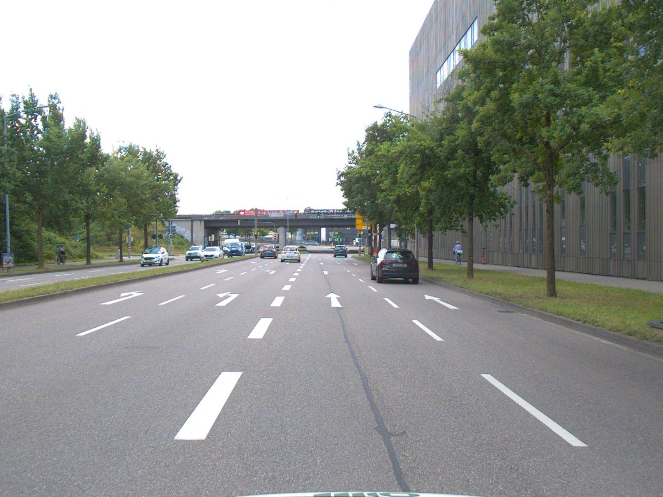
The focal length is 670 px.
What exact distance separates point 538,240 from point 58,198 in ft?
107

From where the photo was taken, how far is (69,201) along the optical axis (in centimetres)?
4907

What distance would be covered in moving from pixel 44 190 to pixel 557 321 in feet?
138

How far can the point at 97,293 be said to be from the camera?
20220 mm

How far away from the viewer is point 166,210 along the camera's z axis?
7500 centimetres

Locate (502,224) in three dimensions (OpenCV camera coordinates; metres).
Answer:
(12.13, -1.65, 47.35)

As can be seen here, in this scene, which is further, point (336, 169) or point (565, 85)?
point (336, 169)

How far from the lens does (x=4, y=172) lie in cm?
3887

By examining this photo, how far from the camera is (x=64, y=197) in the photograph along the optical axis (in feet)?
165

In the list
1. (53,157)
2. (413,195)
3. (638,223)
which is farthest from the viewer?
(53,157)

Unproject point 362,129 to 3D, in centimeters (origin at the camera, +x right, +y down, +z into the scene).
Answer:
(269, -984, 5801)

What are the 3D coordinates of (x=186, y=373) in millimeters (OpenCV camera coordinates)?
(-1704, 1403, 7866)

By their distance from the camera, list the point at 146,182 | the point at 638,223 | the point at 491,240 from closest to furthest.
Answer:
the point at 638,223, the point at 491,240, the point at 146,182

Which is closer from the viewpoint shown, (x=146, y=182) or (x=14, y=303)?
(x=14, y=303)

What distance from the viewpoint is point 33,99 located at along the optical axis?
4652 cm

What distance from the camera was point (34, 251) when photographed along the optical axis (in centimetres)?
5925

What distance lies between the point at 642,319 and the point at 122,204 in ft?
181

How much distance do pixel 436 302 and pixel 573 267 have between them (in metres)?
18.8

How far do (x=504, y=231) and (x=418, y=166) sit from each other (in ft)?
64.3

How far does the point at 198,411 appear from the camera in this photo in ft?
20.5

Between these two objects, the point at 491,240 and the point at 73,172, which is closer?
the point at 73,172

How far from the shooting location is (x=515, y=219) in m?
44.5

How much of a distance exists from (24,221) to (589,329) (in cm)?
5728
